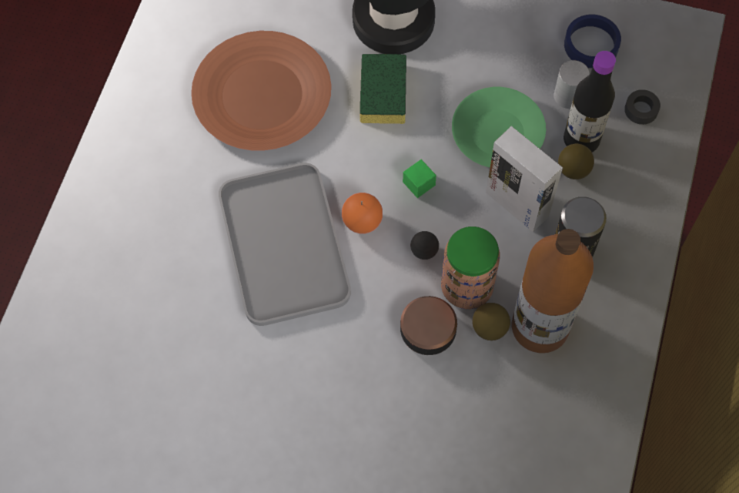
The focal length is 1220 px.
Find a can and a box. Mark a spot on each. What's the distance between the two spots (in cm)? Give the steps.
Can: at (428, 325), depth: about 181.2 cm
Box: at (523, 179), depth: about 180.6 cm
Gap in the image plane: about 25.8 cm
Depth gap = 181.2 - 180.6 = 0.6 cm
Straight-line distance = sqrt(gap in the image plane^2 + depth gap^2) = sqrt(25.8^2 + 0.6^2) = 25.8 cm
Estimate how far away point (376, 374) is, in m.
1.818
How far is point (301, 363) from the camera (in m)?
1.827
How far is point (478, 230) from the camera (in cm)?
176.2
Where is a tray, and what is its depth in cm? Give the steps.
Position in the image: (284, 244)
Opposite edges: (233, 256), (334, 231)
Size in the image = sqrt((334 - 233)^2 + (256 - 231)^2) = 104 px
Physical size: about 16.3 cm
Distance from the camera = focal length * physical size / size in the image = 1220 * 16.3 / 104 = 191.2 cm
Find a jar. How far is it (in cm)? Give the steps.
Position in the image: (469, 267)
Opposite edges: (444, 263), (497, 272)
Size in the image = sqrt((497 - 444)^2 + (272 - 263)^2) = 54 px
Physical size: about 7.7 cm
Distance from the camera = focal length * physical size / size in the image = 1220 * 7.7 / 54 = 174.0 cm
